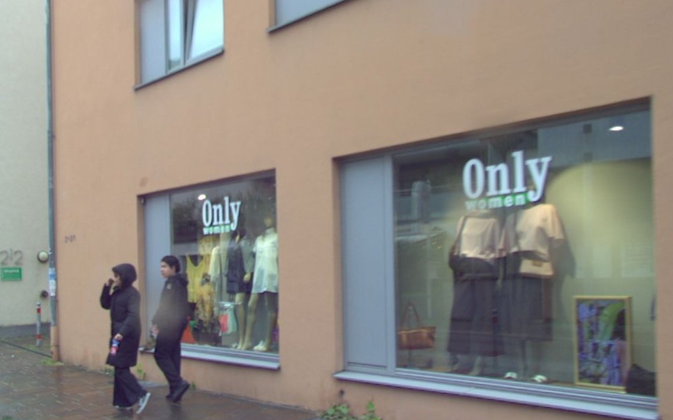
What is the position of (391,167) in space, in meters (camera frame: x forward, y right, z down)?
(6.83, 0.51, -0.40)

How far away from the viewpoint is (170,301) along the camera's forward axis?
25.0 feet

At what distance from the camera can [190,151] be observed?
8.85 meters

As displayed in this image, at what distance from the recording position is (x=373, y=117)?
22.5 feet

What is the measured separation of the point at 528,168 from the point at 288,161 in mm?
2666

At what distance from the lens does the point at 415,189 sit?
24.0ft

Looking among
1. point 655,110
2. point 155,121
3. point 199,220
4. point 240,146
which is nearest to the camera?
point 655,110

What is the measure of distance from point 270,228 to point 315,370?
224 centimetres

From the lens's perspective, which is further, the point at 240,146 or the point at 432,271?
the point at 240,146

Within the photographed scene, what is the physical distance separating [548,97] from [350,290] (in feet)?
8.67

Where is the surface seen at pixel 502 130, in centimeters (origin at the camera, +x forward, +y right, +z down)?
(674, 150, -70)

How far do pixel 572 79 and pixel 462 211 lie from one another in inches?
75.0

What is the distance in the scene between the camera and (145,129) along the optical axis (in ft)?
31.4

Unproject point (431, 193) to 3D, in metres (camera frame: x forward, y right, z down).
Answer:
(7.33, 0.95, -0.16)

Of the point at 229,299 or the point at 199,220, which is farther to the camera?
the point at 199,220

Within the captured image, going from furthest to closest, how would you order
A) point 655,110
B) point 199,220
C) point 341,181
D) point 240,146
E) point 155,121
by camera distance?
point 199,220 → point 155,121 → point 240,146 → point 341,181 → point 655,110

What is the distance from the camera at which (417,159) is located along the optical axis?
7406 mm

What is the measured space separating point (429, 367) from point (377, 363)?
0.56 metres

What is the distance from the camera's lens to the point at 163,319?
7.67 metres

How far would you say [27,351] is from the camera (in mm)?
14907

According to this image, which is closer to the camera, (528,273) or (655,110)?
(655,110)

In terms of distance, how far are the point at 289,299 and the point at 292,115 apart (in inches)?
78.2

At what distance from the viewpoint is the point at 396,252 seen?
22.3ft
